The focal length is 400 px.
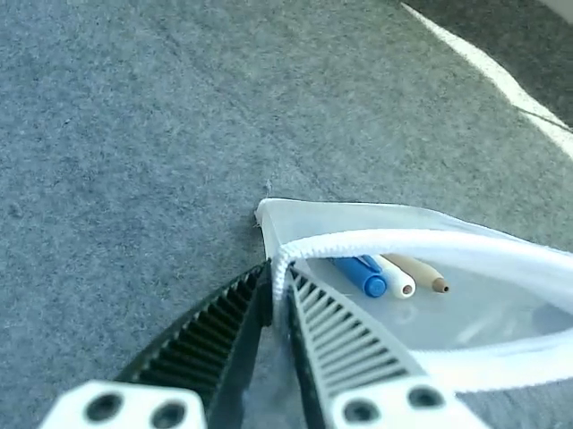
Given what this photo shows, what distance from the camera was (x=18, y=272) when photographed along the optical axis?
0.304 m

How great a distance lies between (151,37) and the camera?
1.215 ft

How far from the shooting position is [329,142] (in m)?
0.354

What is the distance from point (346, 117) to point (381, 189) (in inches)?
2.90

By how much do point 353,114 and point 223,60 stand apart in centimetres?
12.8

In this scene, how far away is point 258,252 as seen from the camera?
0.319 m

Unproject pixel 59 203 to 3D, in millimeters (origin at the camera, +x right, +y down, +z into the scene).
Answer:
(-179, -10, 320)

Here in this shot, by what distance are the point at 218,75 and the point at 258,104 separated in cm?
4.6

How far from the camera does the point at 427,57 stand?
38.8cm

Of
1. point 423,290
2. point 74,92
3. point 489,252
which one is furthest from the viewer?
point 74,92

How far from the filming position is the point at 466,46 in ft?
1.298

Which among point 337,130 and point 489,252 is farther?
point 337,130

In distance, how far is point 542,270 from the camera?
0.143m

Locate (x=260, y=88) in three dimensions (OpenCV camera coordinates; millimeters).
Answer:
(-24, -116, 365)

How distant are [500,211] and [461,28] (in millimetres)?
191

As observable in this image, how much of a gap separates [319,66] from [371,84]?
0.051 metres

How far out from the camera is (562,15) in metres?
0.410

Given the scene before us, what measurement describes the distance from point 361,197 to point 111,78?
0.791 ft

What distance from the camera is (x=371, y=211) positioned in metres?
0.328

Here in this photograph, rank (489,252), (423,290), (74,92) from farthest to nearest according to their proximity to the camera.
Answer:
(74,92)
(423,290)
(489,252)

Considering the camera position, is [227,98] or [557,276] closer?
[557,276]

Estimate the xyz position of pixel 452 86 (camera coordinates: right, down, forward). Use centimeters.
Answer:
(15.6, -12.2, 38.1)
